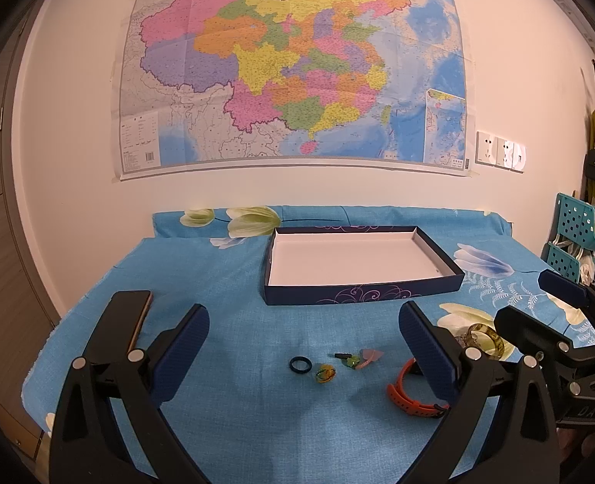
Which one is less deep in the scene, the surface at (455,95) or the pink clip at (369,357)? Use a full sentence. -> Weighing the surface at (455,95) against the pink clip at (369,357) for camera distance, the nearer is the pink clip at (369,357).
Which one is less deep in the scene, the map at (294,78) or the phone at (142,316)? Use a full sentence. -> Weighing the map at (294,78) against the phone at (142,316) for camera distance, the nearer is the phone.
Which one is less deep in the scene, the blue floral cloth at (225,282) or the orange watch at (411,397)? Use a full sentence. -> Weighing the blue floral cloth at (225,282) against the orange watch at (411,397) for camera distance, the nearer is the orange watch.
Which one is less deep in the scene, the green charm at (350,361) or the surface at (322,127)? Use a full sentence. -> Weighing the green charm at (350,361) against the surface at (322,127) for camera distance, the nearer is the green charm at (350,361).
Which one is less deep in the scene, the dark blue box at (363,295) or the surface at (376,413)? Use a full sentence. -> Weighing the dark blue box at (363,295) against the surface at (376,413) for camera distance, the nearer is the surface at (376,413).
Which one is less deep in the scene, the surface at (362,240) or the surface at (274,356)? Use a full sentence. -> Weighing the surface at (362,240) against the surface at (274,356) for camera distance, the nearer is the surface at (274,356).
